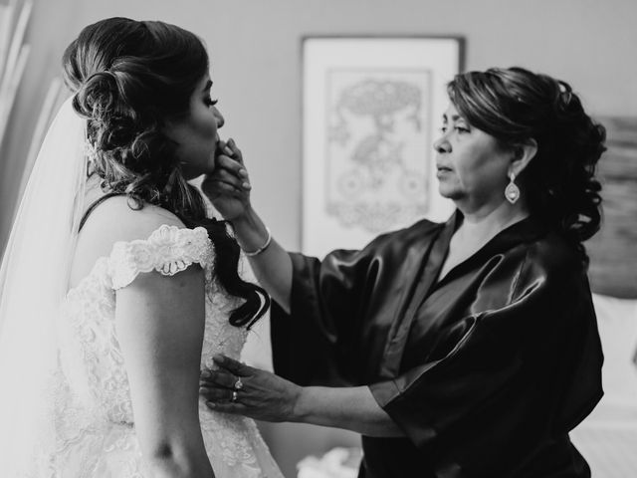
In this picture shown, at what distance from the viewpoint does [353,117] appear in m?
3.24

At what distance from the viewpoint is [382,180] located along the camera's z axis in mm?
3242

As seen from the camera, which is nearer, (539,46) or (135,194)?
(135,194)

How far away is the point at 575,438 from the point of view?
2666 millimetres

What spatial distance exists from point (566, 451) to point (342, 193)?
178cm

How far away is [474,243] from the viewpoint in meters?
1.82

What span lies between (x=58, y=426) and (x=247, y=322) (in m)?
0.34

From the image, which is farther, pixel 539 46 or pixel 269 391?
pixel 539 46

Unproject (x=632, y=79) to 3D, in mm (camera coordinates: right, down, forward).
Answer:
(1336, -680, 3221)

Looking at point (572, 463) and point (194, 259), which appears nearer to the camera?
point (194, 259)

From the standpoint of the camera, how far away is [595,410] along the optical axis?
290cm

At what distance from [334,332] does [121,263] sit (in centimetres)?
97

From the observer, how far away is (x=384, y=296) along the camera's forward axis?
1.88 m

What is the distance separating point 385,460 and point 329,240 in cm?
158

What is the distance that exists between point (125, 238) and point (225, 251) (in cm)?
17

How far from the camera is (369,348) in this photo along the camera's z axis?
1.86m

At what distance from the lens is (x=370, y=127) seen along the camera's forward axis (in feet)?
10.6

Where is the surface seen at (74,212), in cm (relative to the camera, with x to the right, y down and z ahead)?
(-40, -4, 124)

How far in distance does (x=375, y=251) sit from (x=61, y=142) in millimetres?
925

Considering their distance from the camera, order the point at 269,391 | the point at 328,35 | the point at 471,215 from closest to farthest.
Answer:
the point at 269,391 < the point at 471,215 < the point at 328,35

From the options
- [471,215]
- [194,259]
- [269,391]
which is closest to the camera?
[194,259]

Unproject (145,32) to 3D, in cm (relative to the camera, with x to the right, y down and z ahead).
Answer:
(-27, -32, 118)

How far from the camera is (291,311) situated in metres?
1.96
